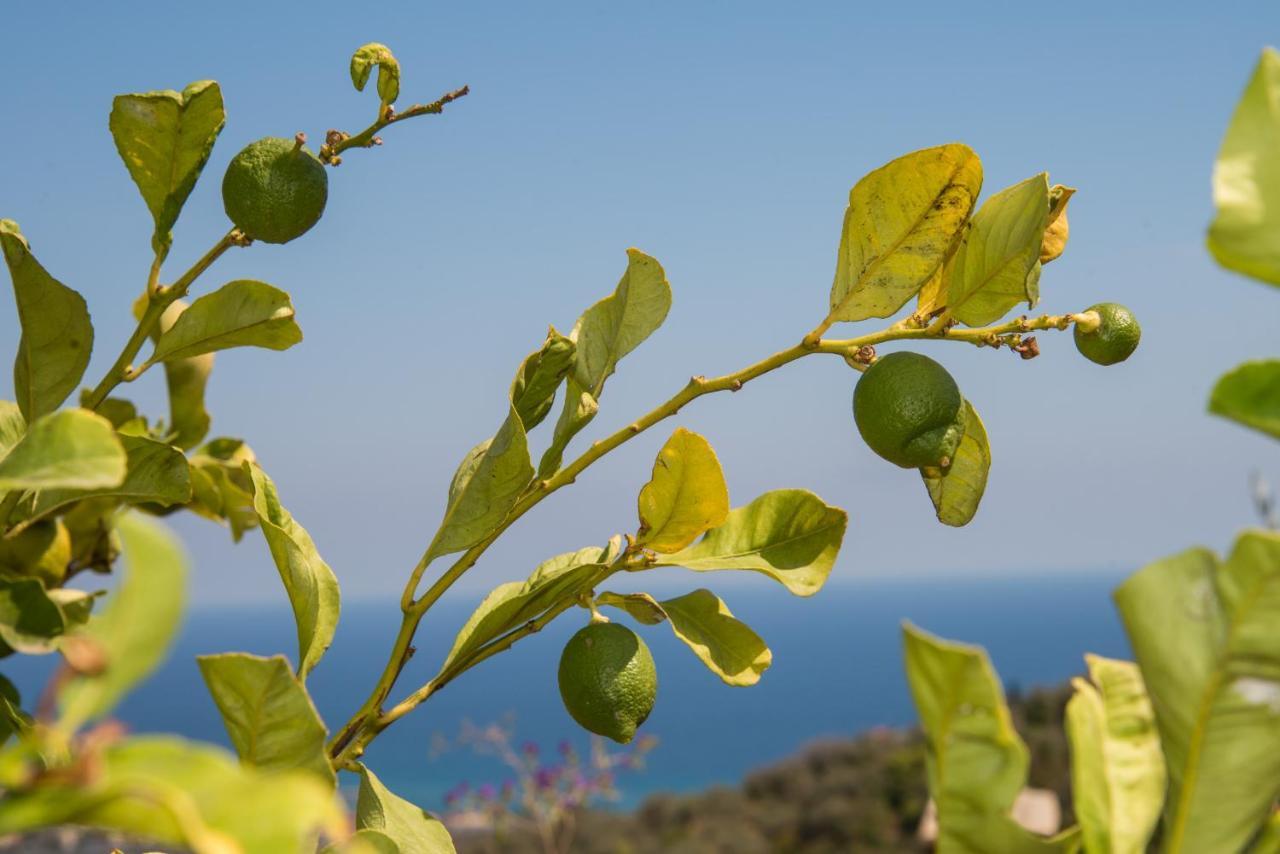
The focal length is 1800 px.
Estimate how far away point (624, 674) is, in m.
0.767
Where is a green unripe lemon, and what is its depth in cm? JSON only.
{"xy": [608, 680], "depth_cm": 76.4}
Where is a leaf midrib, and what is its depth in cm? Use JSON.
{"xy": [900, 242], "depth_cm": 76.5}
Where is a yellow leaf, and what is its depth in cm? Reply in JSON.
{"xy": [901, 229], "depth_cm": 76.2}
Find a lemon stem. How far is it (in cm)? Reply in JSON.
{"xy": [570, 473], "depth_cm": 75.6}
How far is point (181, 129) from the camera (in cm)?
79.2
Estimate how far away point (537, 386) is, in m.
0.761
